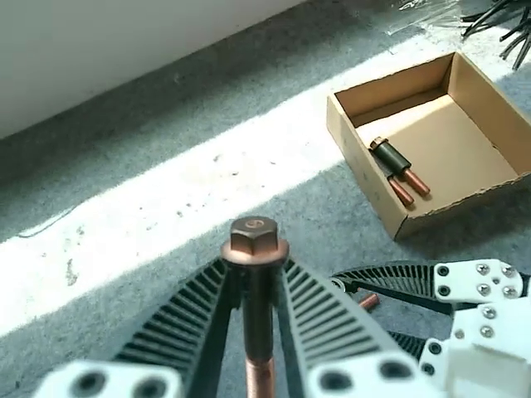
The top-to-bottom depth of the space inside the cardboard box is 4.9 centimeters.
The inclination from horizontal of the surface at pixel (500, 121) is 88 deg.
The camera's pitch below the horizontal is 60 deg.
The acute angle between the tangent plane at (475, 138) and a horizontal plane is 1 deg.
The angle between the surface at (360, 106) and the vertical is 1 deg.
